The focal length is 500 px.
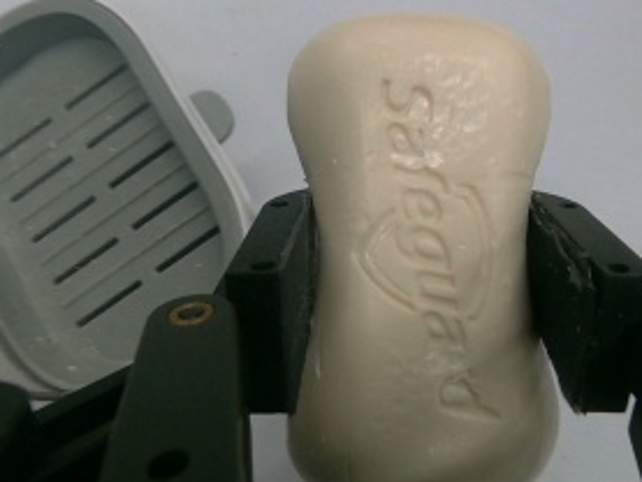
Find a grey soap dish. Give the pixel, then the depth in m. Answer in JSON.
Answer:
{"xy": [70, 209], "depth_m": 0.175}

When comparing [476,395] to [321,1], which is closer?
[476,395]

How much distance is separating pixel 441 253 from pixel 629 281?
2.7 centimetres

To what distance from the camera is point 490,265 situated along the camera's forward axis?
0.076 m

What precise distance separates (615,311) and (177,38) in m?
0.211

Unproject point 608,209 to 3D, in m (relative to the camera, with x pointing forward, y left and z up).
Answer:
(0.204, -0.125, 0.014)

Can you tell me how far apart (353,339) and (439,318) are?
0.53 inches

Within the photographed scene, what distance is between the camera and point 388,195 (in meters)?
0.077

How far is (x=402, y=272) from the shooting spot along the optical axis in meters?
0.076

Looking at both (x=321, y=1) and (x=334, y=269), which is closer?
(x=334, y=269)

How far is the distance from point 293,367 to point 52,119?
0.147 metres

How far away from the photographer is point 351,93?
78 mm

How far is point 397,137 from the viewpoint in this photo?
76 millimetres

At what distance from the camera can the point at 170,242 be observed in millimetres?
165

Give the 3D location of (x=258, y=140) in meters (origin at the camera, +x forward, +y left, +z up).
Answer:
(0.212, 0.025, 0.041)

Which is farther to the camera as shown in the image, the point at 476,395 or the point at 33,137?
the point at 33,137

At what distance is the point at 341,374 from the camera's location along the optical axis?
0.252 ft

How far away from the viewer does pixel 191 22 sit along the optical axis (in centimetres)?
22.6
